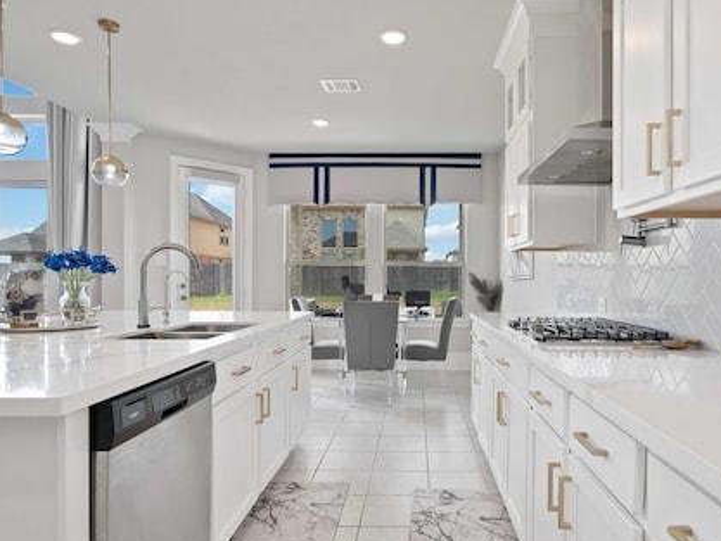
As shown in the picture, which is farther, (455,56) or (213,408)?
(455,56)

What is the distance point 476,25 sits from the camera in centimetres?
307

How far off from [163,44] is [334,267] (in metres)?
3.58

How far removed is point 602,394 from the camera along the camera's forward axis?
3.58ft

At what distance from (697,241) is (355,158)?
499cm

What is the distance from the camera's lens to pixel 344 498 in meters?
2.75

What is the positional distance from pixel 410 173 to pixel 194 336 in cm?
425

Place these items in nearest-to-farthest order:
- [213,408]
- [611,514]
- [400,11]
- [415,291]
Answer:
[611,514] < [213,408] < [400,11] < [415,291]

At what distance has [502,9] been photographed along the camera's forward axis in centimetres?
287

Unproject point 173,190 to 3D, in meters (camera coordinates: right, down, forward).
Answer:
(-2.02, -0.87, 6.07)

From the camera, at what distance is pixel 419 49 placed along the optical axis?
3.42 m

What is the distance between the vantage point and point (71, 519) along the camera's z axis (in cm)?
120

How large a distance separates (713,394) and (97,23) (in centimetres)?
366

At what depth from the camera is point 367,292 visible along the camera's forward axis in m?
6.60

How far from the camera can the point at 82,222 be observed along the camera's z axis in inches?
252

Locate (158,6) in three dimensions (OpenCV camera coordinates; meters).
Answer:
(-1.09, -1.45, 3.07)

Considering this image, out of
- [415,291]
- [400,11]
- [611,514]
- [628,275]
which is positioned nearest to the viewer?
[611,514]

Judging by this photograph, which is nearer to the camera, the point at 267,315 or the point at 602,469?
the point at 602,469

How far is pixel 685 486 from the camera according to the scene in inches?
30.0

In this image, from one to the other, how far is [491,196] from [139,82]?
3.89 m

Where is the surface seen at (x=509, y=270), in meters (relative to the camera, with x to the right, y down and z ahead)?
(1.67, 0.00, 5.73)

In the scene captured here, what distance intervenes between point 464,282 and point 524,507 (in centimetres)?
467

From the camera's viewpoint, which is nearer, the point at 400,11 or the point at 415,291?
the point at 400,11
